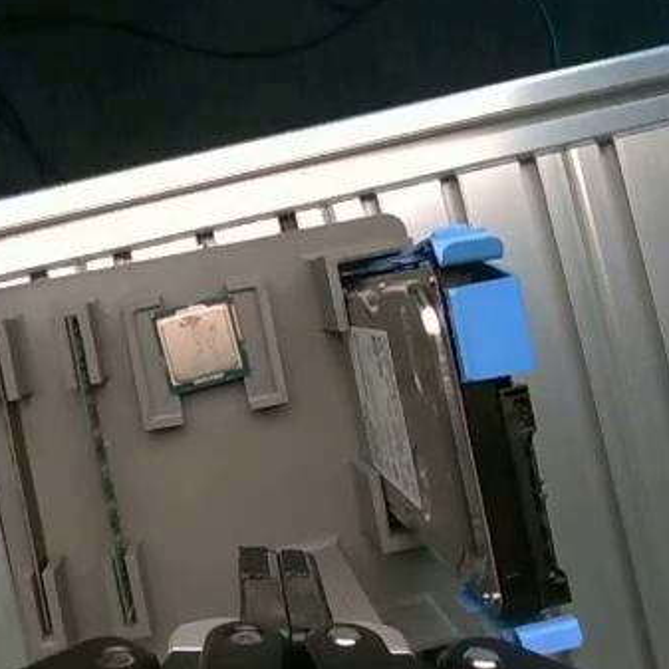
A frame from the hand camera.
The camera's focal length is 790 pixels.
Along the camera's viewing axis, the small square chip at 199,334 is 349 millimetres out.
The real width of the small square chip at 199,334 is roughly 34 millimetres.
